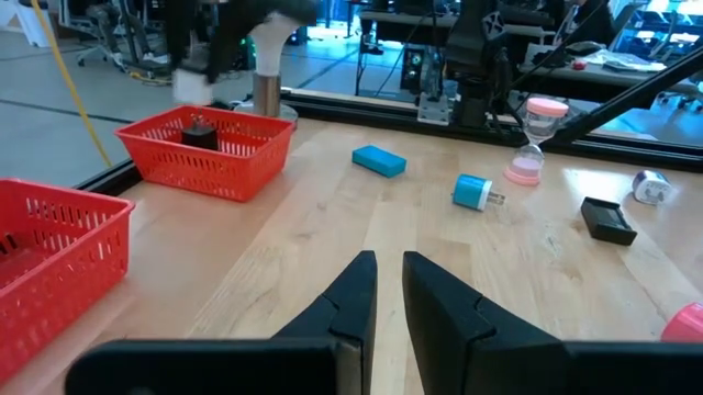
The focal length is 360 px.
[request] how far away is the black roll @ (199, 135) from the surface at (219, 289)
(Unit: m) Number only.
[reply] 0.209
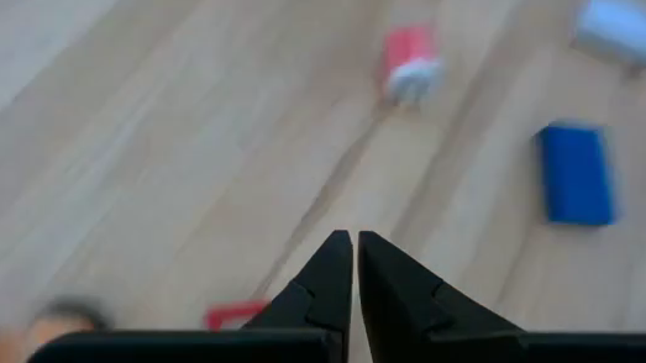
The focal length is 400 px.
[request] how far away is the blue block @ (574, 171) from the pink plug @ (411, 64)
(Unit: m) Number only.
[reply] 0.120
